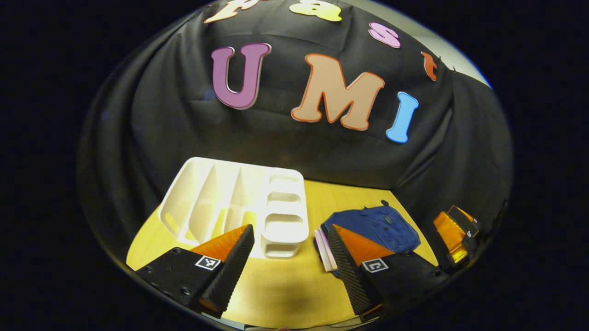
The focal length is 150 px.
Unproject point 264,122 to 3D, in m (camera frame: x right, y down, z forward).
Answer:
(-0.117, -0.203, 0.539)

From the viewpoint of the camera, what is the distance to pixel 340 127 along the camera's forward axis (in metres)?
0.562

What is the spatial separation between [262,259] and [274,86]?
0.613m

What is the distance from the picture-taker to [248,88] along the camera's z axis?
405mm

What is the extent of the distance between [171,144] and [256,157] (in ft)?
1.429

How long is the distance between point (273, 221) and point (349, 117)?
20.01 inches

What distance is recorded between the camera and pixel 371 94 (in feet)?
1.517

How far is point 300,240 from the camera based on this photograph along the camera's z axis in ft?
0.878

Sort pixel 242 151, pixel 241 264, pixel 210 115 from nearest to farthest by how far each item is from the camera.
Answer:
pixel 241 264, pixel 210 115, pixel 242 151

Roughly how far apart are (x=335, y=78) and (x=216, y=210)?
665 mm

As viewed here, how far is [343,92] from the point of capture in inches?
18.00

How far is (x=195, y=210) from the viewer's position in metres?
0.287

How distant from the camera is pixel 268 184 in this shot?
367 mm

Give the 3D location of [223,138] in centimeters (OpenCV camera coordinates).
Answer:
(-31.3, -15.1, 57.9)

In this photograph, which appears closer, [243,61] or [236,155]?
[243,61]

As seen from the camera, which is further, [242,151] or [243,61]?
[242,151]

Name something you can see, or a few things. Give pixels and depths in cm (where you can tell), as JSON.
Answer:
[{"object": "yellow table", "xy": [285, 280], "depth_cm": 26.8}, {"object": "white bookshelf", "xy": [239, 207]}, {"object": "blue schoolbag", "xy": [384, 222], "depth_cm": 42.3}]

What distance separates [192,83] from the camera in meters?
0.384
